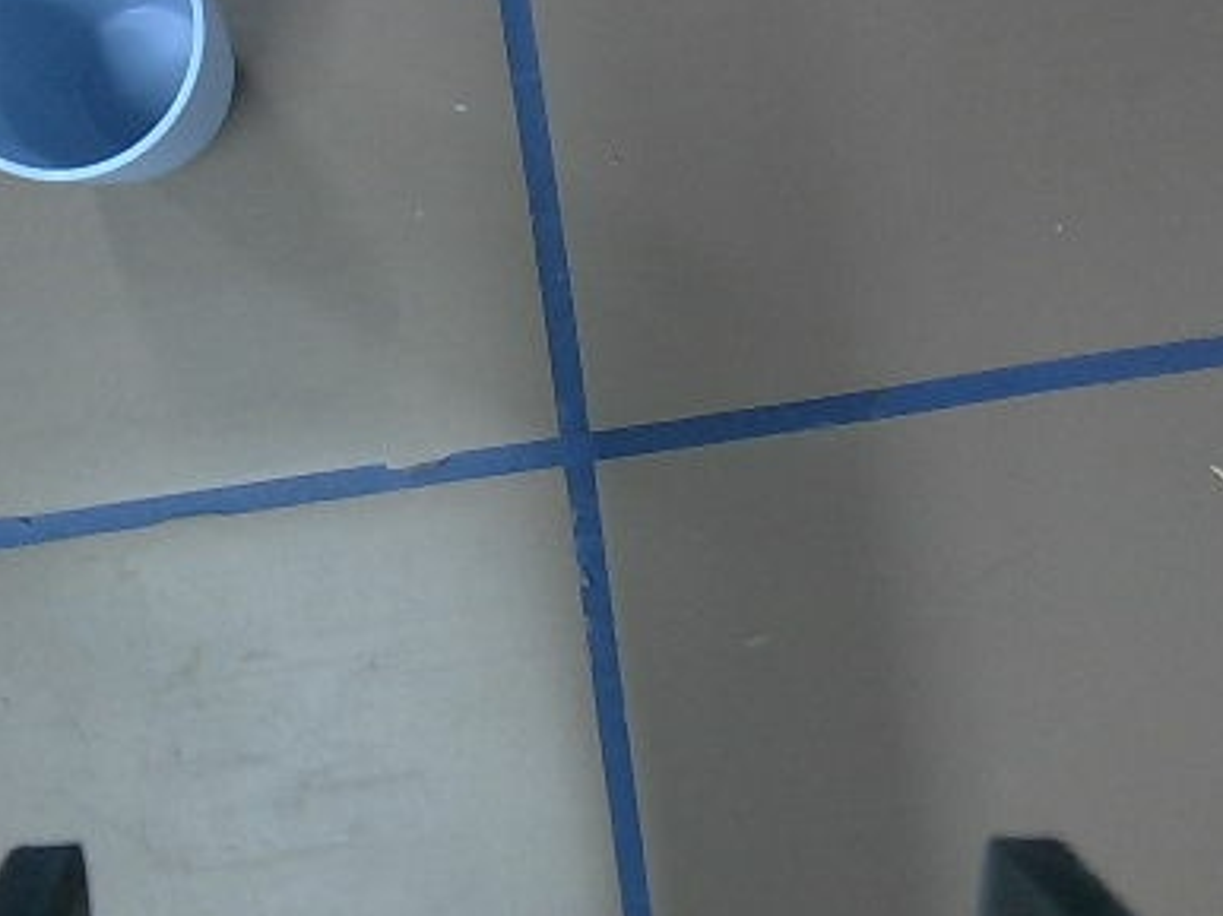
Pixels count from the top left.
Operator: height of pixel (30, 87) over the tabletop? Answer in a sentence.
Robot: Its height is 34 millimetres.
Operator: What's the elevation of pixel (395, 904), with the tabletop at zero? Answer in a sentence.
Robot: Its height is 0 millimetres.
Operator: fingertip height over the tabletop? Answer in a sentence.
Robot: I'd estimate 338 millimetres.
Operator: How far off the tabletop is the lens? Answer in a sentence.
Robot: The camera is at 491 millimetres.
